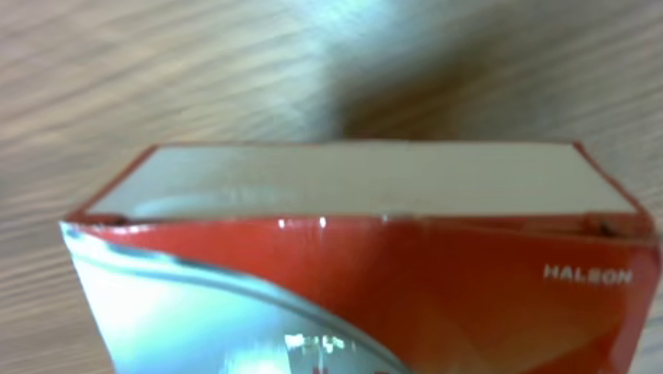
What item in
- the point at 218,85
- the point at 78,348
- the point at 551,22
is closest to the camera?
the point at 551,22

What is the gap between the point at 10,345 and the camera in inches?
8.30

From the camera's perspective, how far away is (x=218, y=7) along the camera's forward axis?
137 millimetres

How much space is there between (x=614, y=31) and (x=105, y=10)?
0.144 m

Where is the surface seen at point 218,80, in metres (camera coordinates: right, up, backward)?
(-0.034, 0.032, -0.145)

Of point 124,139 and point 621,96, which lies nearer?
point 621,96

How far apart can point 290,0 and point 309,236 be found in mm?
98

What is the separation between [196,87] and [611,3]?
0.119 m

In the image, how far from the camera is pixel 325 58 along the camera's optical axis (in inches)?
5.39

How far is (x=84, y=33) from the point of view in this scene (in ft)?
0.484

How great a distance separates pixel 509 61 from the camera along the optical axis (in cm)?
12.7

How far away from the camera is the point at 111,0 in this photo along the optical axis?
142mm

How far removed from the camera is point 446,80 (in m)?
0.133

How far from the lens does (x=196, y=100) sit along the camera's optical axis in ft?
0.490

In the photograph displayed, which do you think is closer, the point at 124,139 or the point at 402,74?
the point at 402,74

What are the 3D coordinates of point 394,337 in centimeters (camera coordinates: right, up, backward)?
(0.8, -1.8, -5.5)

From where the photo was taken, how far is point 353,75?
0.450ft

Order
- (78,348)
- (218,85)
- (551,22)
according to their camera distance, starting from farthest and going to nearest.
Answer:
1. (78,348)
2. (218,85)
3. (551,22)

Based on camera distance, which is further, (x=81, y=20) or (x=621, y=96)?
(x=81, y=20)

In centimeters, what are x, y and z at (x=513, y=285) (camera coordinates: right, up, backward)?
(2.0, -1.1, -5.1)

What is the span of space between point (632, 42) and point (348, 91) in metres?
0.078

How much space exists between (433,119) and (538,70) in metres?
0.032

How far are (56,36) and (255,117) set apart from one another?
0.215 ft
